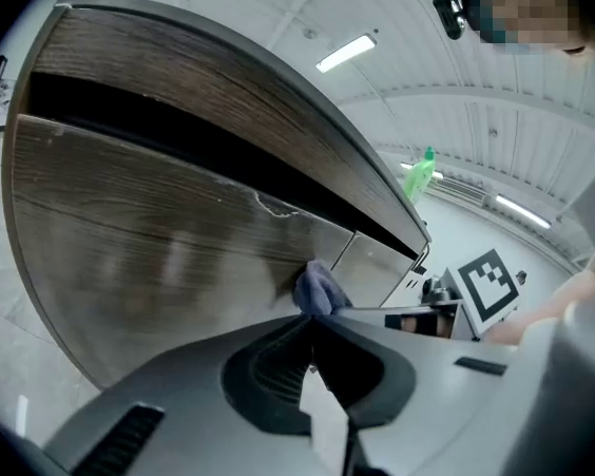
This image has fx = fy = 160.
**Question:** closer one? the spot at pixel (185, 162) / the spot at pixel (262, 293)
**Answer:** The spot at pixel (185, 162).

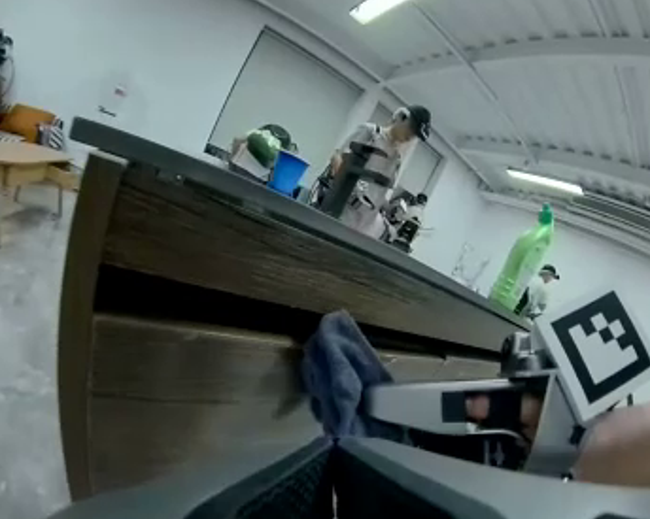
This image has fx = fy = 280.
**Question:** closer one? the spot at pixel (373, 374) / the spot at pixel (554, 448)
**Answer:** The spot at pixel (554, 448).

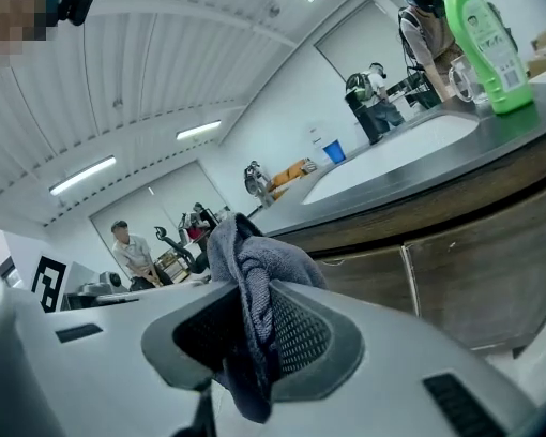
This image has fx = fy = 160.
**Question:** closer one? the spot at pixel (179, 123) / the spot at pixel (284, 156)
**Answer:** The spot at pixel (179, 123).

